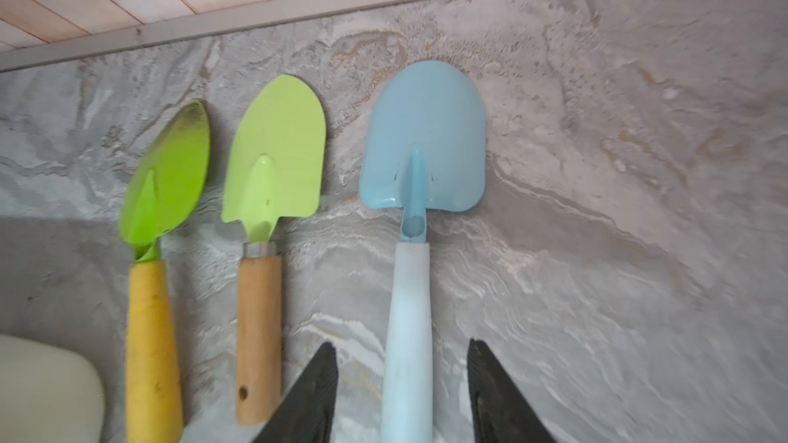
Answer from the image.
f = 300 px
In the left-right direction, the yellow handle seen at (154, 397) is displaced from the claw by 14cm left.
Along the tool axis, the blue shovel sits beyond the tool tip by 8cm.
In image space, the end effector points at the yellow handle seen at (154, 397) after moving down.
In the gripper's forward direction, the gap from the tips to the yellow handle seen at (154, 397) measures 4cm.
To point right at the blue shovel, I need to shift 1cm right and 4cm up.
